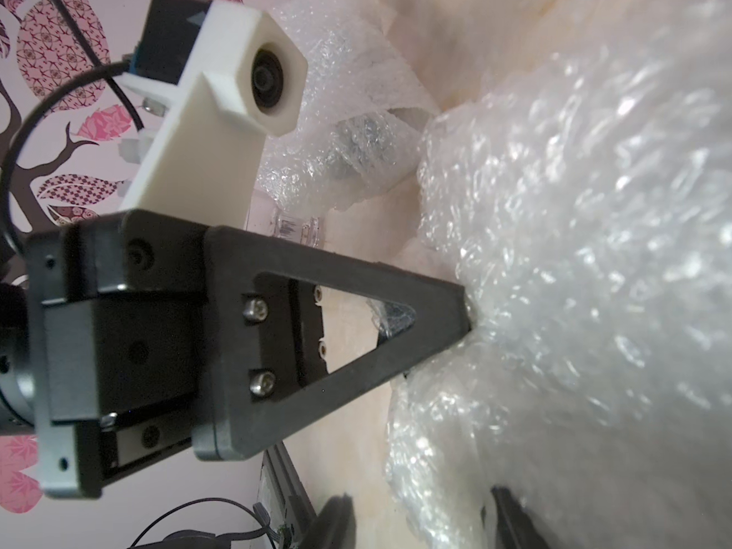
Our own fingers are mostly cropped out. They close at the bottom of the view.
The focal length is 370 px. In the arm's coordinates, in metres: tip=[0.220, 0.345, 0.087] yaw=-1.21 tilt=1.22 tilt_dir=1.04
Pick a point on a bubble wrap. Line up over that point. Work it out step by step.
Bubble wrap: pixel (694, 216)
Where the gripper would land: (457, 514)
Offset right in the picture ≈ 0.071 m
Offset up in the picture ≈ 0.046 m
Picture right, in the arm's axes = (cos(yaw), sin(yaw)) = (cos(-1.21), sin(-1.21)) = (0.353, -0.936)
Picture up, in the arm's axes = (-sin(yaw), cos(yaw)) = (0.936, 0.353)
Move = offset right × picture right + offset up × picture up = 0.071 × (0.353, -0.936) + 0.046 × (0.936, 0.353) = (0.068, -0.050) m
New position = tip + move = (0.220, 0.345) + (0.068, -0.050) = (0.288, 0.295) m
Length of the move = √(0.068² + (-0.050)²) = 0.084 m
Lined up to begin with (within 0.02 m)? 0.084 ≥ 0.02, so no
